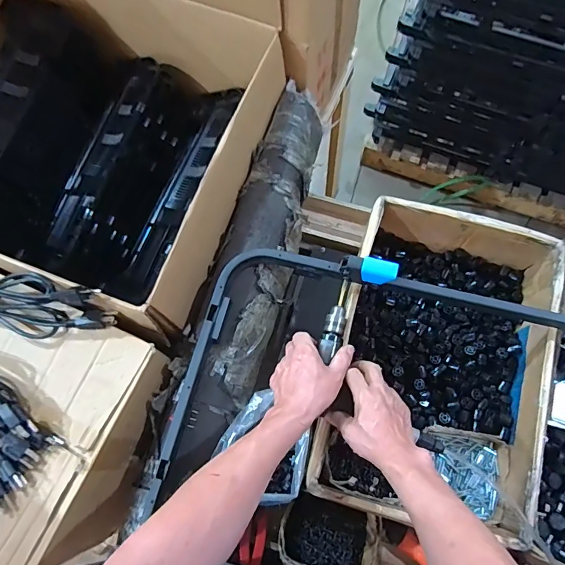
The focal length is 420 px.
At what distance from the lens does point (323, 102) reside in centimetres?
101.8

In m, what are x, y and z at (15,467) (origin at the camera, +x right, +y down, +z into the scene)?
(-0.353, 0.251, 0.559)

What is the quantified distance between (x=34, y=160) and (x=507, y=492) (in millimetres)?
1028

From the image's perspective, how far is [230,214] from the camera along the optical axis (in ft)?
2.554

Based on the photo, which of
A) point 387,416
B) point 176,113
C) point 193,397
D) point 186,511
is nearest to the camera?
point 186,511

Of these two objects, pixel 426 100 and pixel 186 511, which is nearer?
pixel 186 511

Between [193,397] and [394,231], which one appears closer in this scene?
[193,397]

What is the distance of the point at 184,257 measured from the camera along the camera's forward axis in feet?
2.161

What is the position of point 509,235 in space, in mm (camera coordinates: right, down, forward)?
(411, -80, 733)

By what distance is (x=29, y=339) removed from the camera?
0.637 metres

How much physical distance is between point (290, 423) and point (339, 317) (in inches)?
7.75

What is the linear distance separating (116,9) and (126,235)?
0.421 m

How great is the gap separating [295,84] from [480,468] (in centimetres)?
78.8

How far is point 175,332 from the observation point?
0.675 meters

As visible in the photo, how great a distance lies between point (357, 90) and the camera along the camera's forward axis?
2.370 meters

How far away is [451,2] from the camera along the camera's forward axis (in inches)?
45.67

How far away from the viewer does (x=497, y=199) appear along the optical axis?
1655mm

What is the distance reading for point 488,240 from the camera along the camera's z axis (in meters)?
0.771

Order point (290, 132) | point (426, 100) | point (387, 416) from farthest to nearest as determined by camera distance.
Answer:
1. point (426, 100)
2. point (290, 132)
3. point (387, 416)

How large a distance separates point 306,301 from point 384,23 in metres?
1.814

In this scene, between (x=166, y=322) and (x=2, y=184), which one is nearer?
(x=166, y=322)

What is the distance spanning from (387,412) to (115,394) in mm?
382

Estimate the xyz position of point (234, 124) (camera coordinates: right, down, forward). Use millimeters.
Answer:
(-71, -244, 719)
